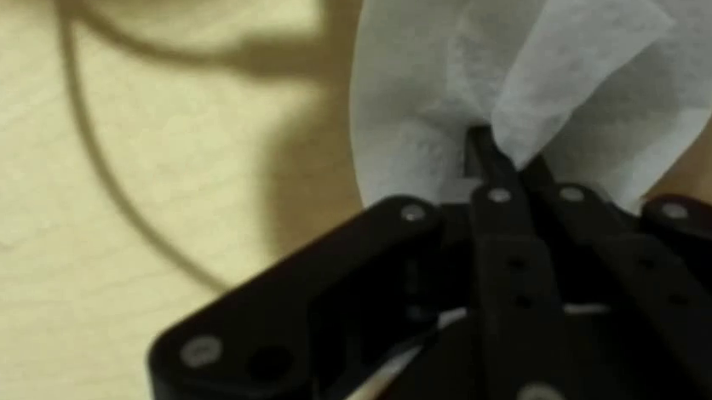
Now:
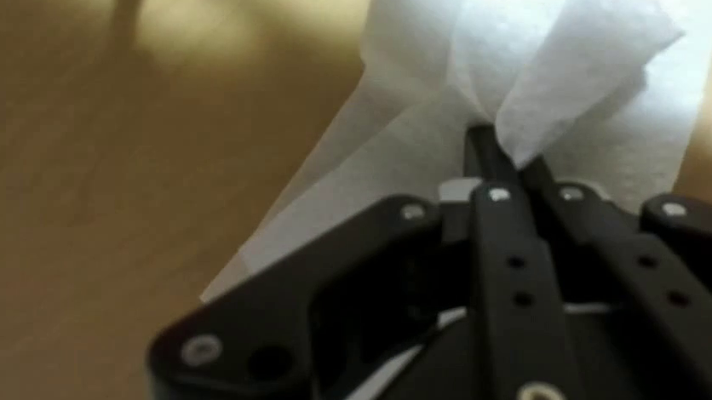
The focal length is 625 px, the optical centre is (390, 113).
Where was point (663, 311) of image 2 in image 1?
on the gripper
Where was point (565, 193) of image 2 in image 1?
on the gripper
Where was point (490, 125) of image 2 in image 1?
moved
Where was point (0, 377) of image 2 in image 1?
out of view
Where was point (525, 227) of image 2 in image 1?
on the gripper
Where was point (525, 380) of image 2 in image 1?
on the gripper
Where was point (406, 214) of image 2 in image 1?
on the gripper
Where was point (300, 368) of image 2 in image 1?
on the gripper
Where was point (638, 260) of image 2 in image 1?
on the gripper
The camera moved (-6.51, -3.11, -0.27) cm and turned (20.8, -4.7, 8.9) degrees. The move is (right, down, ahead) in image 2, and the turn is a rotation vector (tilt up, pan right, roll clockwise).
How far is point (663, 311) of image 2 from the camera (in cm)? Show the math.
Same point in image 1: it moves with the camera, so can't triangulate
Depth ≈ 8.6 cm
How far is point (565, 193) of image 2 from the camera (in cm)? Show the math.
Same point in image 1: it moves with the camera, so can't triangulate
Depth ≈ 13.1 cm
